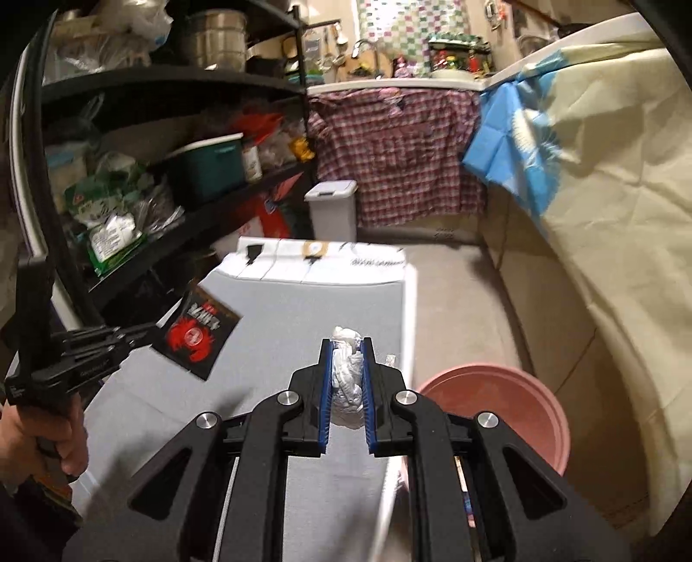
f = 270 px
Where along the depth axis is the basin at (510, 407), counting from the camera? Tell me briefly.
About 34.1 centimeters from the camera.
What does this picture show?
A gripper holds a crumpled white item above a grey-covered surface in a cluttered kitchen, while a second hand-held gripper on the left holds a dark packet.
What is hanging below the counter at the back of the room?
A red checked cloth
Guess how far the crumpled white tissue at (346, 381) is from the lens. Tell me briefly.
Estimated at 10.4 centimeters.
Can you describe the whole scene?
The view is of a narrow kitchen with black shelves full of bags and containers on the left and a counter with a tap at the back. In front, a black gripper with blue-edged jaws holds something white and crumpled over a grey-covered surface, and another gripper held by a hand grips a black and red packet. A pink basin sits on the right, near a counter draped with a cream and blue sheet.
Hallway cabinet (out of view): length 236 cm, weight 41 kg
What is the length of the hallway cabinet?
236 cm
